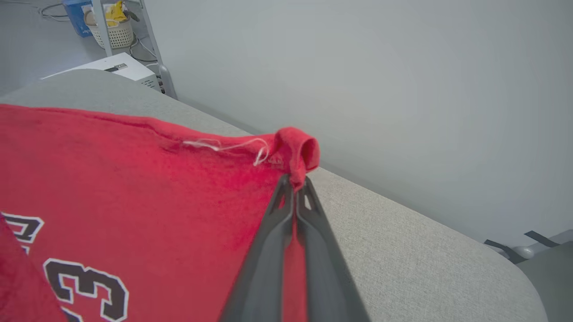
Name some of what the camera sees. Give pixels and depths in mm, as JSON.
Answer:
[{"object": "pale wall", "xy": [358, 67], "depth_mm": 421}]

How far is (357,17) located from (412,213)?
0.350m

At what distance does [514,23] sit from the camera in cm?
27.2

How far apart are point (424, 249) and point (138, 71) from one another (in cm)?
113.3

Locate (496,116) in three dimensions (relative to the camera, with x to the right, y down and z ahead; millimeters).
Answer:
(351, -73, 351)

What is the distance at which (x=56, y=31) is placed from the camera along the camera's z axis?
1.531 m

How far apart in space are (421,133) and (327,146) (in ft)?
0.739

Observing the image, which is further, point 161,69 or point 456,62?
point 161,69

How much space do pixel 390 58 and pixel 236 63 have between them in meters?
0.386

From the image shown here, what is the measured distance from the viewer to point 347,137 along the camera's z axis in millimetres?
540

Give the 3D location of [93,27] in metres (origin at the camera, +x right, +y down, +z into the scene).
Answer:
(-1.183, -0.826, 1.295)

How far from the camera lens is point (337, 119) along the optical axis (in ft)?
1.721

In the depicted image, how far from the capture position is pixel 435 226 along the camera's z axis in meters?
0.366

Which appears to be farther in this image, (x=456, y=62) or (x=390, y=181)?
(x=390, y=181)

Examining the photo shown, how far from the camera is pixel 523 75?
0.982ft

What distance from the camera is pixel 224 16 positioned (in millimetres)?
510

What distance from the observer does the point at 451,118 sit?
39.1cm

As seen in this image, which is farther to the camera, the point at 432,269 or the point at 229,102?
the point at 229,102
